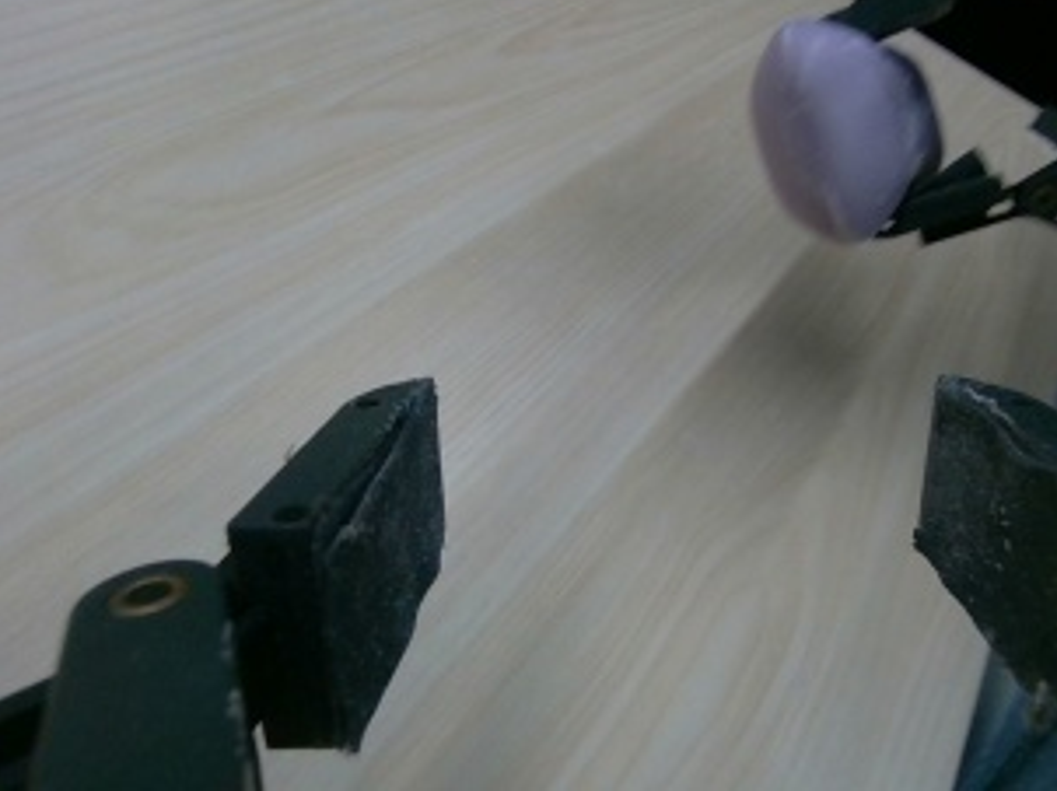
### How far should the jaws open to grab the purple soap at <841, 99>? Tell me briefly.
The span of the purple soap at <841, 99> from edge to edge is 45 millimeters.

